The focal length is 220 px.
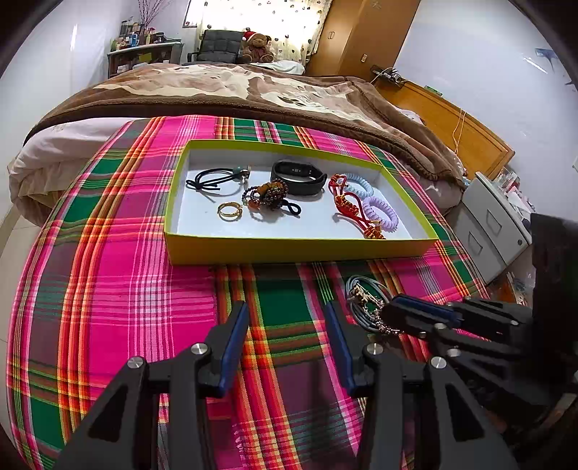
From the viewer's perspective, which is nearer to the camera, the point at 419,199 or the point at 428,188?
the point at 419,199

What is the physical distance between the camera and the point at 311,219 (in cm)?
22.2

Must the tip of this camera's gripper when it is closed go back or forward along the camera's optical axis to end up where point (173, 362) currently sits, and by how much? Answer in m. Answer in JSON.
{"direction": "back", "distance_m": 0.065}

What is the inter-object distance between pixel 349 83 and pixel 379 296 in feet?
6.127

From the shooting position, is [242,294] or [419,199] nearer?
[242,294]

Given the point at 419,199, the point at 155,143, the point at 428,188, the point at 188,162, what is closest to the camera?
the point at 188,162

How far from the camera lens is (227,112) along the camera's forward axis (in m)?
0.442

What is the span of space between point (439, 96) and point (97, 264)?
75.61 inches

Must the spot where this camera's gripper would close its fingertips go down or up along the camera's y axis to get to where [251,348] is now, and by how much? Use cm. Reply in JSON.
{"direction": "down", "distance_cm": 2.9}

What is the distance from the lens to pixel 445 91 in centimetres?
100.1

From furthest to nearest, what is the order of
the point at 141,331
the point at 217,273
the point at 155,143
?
the point at 155,143 → the point at 217,273 → the point at 141,331

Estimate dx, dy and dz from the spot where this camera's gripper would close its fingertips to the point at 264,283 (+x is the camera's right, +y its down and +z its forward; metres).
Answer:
(-0.015, -0.008, 0.035)

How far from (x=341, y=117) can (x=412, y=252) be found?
750 mm

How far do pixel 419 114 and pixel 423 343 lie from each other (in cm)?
175.2

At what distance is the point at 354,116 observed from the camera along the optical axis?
0.920 meters

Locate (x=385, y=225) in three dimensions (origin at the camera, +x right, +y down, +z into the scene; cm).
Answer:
(12.0, -2.8, 24.7)

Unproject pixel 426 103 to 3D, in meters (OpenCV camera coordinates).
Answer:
(1.057, -1.093, 1.150)

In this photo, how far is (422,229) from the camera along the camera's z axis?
243 millimetres

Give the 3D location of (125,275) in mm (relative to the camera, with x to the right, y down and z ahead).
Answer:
(-119, 20, 134)

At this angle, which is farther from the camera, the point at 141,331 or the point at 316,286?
the point at 316,286

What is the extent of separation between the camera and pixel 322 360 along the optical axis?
0.455 feet

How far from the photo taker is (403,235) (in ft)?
0.840

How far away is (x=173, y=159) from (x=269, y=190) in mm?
141

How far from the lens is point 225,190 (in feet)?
0.712

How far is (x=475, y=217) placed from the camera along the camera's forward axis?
70.3cm

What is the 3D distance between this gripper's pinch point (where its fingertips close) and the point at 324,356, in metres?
0.050

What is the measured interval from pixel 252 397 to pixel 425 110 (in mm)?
1861
